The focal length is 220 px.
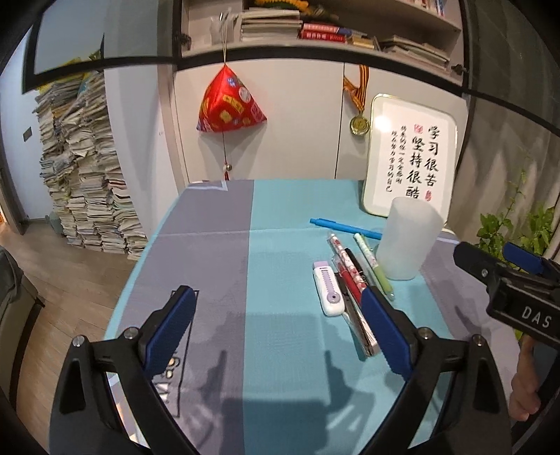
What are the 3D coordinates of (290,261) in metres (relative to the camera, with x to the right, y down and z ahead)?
(0.013, 0.046, 0.295)

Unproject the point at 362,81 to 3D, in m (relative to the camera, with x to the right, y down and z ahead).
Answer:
(0.242, -0.437, 0.496)

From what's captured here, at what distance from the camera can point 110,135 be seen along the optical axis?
588mm

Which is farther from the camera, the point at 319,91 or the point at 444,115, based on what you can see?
the point at 319,91

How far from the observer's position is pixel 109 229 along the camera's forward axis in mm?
893

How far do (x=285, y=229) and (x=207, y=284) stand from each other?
154mm

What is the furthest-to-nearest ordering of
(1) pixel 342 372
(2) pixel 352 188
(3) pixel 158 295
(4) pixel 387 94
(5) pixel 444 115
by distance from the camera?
(4) pixel 387 94, (2) pixel 352 188, (5) pixel 444 115, (3) pixel 158 295, (1) pixel 342 372

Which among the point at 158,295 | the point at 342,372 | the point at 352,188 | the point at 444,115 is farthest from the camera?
the point at 352,188

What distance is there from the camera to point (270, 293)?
0.832 ft

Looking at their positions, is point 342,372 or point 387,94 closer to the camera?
point 342,372

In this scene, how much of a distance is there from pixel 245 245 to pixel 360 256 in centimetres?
17.3

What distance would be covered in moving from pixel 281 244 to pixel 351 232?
4.64 inches

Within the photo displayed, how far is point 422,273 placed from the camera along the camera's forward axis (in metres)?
0.269

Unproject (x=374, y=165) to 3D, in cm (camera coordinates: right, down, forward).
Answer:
(17.5, -11.9, 36.4)

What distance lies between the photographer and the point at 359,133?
0.597 m

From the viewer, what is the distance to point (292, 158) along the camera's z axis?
0.669 metres

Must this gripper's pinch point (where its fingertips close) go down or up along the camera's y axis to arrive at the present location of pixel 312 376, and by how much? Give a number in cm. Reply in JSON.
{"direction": "down", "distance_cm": 10.9}

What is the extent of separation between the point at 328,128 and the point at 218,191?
397 mm

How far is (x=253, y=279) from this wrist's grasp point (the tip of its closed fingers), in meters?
0.148

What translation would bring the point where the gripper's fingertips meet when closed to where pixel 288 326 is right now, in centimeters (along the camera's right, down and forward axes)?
(0.8, 7.3, 8.8)

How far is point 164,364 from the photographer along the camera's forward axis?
0.065m

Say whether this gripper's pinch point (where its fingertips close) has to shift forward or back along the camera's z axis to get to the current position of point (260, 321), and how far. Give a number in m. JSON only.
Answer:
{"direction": "forward", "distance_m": 0.093}

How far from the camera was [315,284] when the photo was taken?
0.265m

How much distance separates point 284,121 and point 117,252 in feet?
3.800

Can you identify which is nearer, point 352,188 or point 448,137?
point 448,137

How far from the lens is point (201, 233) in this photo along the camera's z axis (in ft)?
1.117

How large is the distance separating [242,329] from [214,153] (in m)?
0.596
